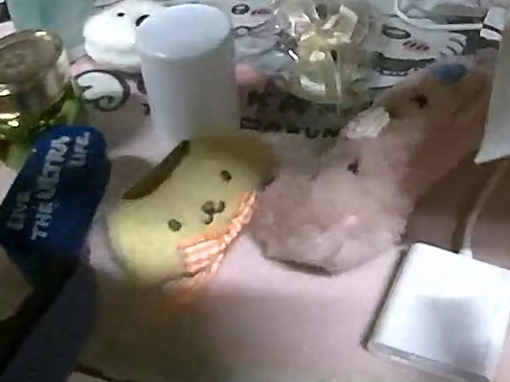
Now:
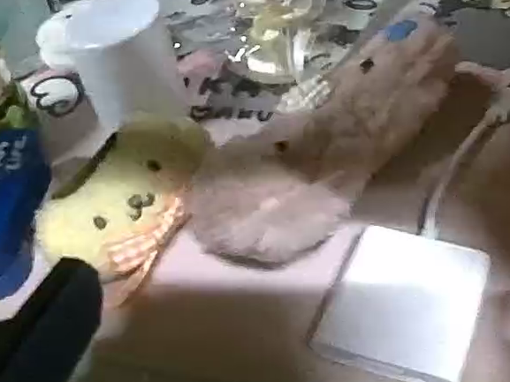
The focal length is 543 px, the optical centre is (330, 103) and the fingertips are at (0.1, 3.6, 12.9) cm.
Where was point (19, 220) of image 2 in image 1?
[85, 216]
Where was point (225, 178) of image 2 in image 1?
[307, 194]
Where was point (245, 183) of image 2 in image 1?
[325, 200]
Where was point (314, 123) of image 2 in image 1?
[378, 150]
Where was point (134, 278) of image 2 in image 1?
[199, 278]
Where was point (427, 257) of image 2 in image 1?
[469, 274]
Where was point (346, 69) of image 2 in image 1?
[402, 102]
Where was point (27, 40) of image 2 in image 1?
[74, 31]
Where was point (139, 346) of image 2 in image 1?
[203, 340]
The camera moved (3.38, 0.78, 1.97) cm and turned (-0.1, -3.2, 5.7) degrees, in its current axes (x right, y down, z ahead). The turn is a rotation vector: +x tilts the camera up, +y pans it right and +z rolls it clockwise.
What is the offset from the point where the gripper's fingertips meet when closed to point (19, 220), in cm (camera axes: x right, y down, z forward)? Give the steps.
Same point in image 1: (85, 216)
Lens distortion: too large to triangulate
Estimated depth ≈ 15.8 cm
Right of the camera ≈ -10.5 cm
Down from the camera ≈ 4.0 cm
Offset = (right, down, depth) − fingertips = (-10.5, 4.0, 15.8) − (0.1, 3.6, 12.9) = (-10.6, 0.4, 2.9) cm
Between the fingers? no
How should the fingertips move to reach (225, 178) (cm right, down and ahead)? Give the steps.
Same point in image 1: (307, 194)
Lens distortion: small
Without the rotation = (307, 194) rotated by (0.1, 3.2, -5.7) degrees = (346, 193)
Disparity in x = 346 − 225 = 121 px
Pixels from centre = 346 − 330 = 16 px
Depth = (focal length × move right − pixels from centre × move ahead) / disparity = (543 × 3.38 − 16 × 1.97) / 121 = (1835.34 − 31.52) / 121 = 1803.82 / 121 = 14.9 cm
Right of the camera = (x − centre x) × depth / focal length = (225 − 330) × 14.9 / 543 = -2.9 cm
Down from the camera = (y − centre y) × depth / focal length = (178 − 103) × 14.9 / 543 = 2.1 cm
Offset = (right, down, depth) − fingertips = (-2.9, 2.1, 14.9) − (0.1, 3.6, 12.9) = (-3.0, -1.5, 2.0) cm
Between the fingers? no
